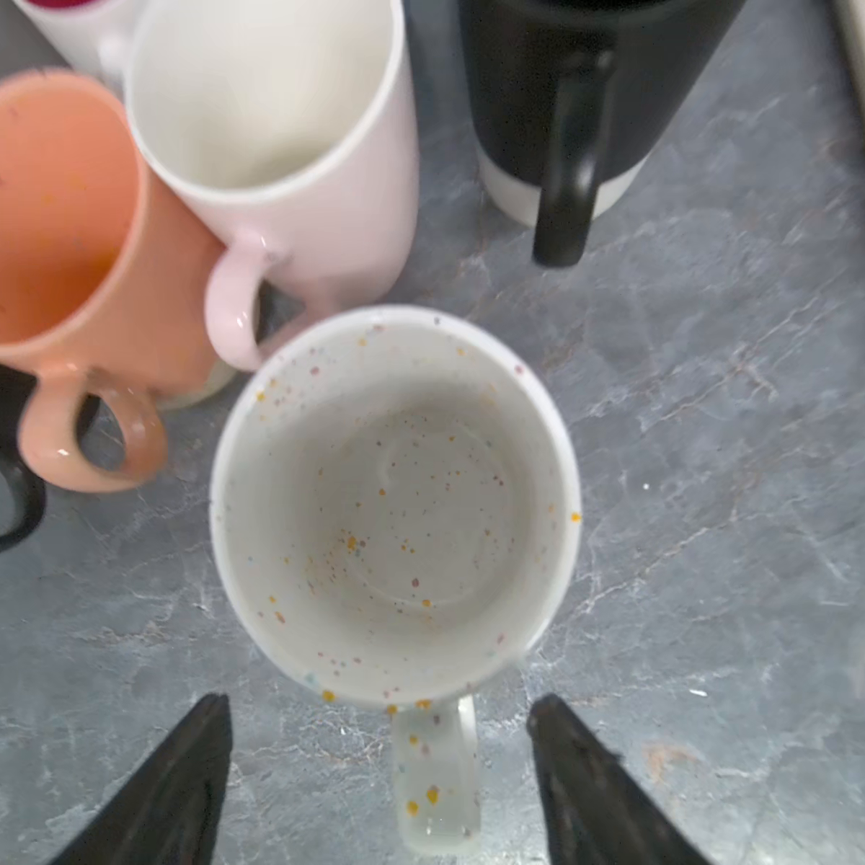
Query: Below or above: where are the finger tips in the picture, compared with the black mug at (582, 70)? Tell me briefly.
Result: In the picture, the finger tips are below the black mug at (582, 70).
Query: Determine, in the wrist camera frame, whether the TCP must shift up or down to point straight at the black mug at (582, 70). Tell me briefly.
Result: The gripper should go up.
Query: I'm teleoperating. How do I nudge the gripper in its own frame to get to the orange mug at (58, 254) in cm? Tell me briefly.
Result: Should be 13.6cm to the left, 6.2cm up and 15.8cm forward.
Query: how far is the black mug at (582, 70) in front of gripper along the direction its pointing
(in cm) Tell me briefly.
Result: Approximately 8.9cm.
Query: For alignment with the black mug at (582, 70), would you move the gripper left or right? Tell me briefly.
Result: The answer is right.
